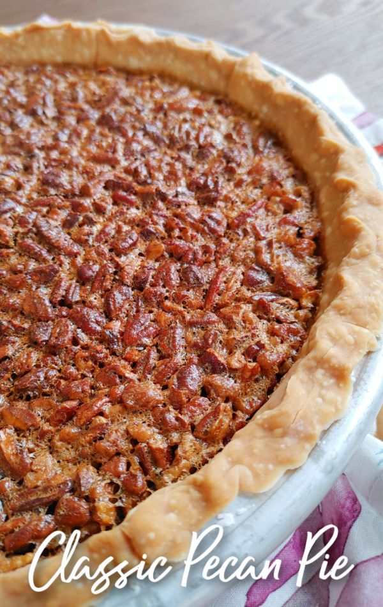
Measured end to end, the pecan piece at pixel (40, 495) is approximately 1.9 centimeters.
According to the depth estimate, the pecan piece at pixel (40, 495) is 23.7 centimeters from the camera.
